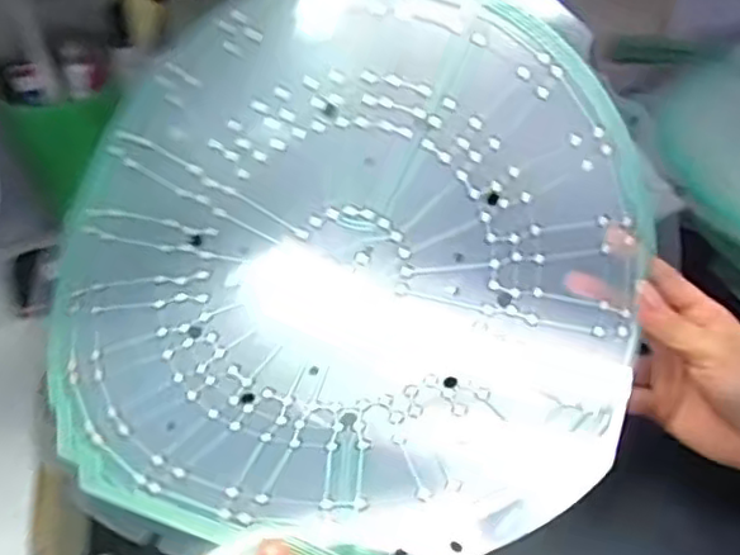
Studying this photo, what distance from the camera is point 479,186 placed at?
451 millimetres

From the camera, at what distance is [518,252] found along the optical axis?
441 millimetres

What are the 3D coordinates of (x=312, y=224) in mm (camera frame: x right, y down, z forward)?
(-32, -30, 478)

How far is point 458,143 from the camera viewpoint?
0.46m

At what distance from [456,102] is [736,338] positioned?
20.6 centimetres

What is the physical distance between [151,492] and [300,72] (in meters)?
0.25

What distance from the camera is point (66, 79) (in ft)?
2.06

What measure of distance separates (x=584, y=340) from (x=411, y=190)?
0.13m

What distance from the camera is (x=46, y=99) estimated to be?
624 millimetres

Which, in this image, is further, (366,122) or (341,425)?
(366,122)

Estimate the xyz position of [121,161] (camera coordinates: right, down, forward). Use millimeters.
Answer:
(-149, -68, 514)

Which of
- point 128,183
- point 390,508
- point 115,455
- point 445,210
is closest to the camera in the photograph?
point 390,508

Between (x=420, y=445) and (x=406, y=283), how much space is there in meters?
0.10

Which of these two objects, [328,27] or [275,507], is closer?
[275,507]

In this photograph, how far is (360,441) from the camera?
404mm

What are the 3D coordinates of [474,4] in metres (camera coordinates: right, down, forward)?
(0.060, -0.151, 0.446)

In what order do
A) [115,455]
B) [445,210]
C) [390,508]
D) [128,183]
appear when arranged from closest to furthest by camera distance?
[390,508], [115,455], [445,210], [128,183]

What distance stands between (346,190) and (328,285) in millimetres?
58

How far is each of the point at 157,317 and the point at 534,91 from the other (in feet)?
0.83

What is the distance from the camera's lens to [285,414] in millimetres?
424

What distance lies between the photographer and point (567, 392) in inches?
15.93

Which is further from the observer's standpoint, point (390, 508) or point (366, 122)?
point (366, 122)

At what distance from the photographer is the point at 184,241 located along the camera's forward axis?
0.49m
